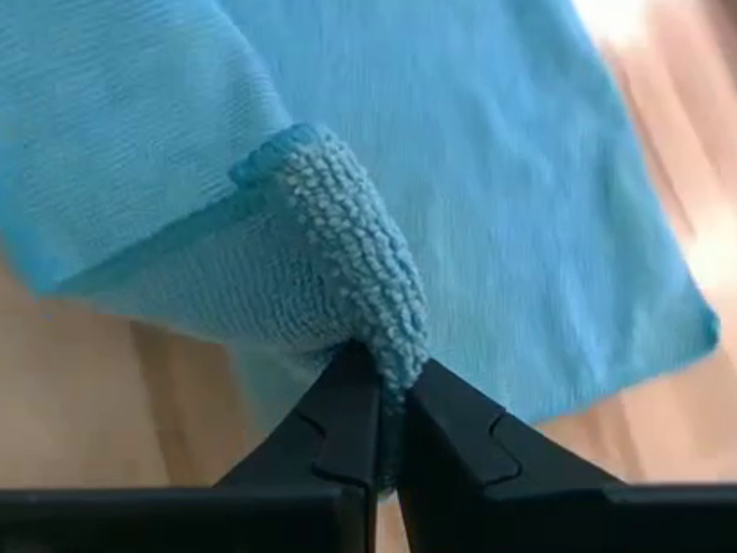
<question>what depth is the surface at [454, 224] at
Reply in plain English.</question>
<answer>26.1 centimeters or so.</answer>
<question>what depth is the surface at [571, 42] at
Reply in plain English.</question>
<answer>30.9 centimeters or so.</answer>
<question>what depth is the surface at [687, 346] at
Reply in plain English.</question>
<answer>29.0 centimeters or so.</answer>
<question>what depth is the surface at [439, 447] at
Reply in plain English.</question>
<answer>7.1 centimeters or so.</answer>
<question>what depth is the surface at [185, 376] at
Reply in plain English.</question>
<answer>20.9 centimeters or so.</answer>
